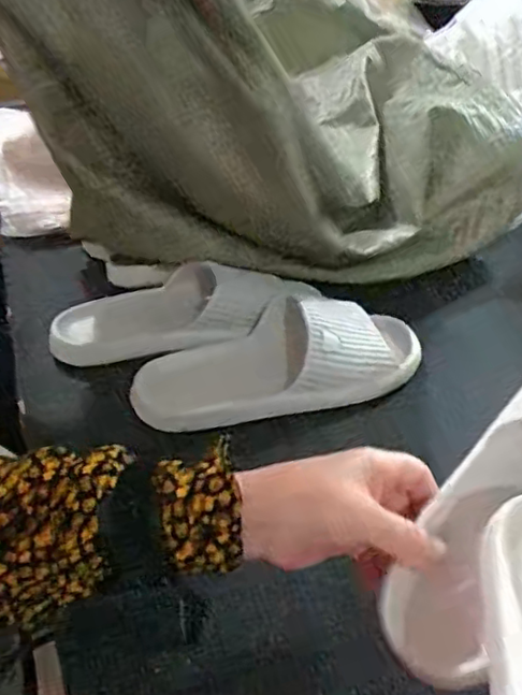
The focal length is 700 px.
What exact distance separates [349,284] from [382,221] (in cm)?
8.2

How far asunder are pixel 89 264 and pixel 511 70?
77.6 centimetres

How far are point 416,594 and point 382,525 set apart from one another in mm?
47

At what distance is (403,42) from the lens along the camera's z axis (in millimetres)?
979

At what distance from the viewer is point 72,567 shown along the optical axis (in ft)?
1.289

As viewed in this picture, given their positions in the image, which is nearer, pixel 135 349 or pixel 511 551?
pixel 511 551

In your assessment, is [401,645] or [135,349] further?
[135,349]

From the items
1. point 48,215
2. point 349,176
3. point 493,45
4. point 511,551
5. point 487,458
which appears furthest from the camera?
point 493,45

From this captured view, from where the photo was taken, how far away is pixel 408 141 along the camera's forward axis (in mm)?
841

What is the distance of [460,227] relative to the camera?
82.6 centimetres

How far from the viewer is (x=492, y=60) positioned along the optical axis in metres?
1.153

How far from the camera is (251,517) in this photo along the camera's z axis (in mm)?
384

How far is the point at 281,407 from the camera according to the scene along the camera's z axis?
0.604 meters

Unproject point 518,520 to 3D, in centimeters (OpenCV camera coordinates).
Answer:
(13.6, 9.1, 37.1)

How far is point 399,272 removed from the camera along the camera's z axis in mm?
811

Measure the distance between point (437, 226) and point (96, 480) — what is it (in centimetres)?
54.9

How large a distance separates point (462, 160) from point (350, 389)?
335mm

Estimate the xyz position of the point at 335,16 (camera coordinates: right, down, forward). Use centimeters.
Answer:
(11.1, -49.4, 104.4)

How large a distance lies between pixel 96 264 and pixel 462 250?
0.442 metres

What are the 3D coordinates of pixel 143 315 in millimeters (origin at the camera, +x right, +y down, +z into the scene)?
(-117, -32, 697)

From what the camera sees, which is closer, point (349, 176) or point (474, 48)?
point (349, 176)

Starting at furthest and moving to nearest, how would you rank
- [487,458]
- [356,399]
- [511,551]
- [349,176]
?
[349,176]
[356,399]
[487,458]
[511,551]

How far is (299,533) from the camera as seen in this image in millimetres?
389
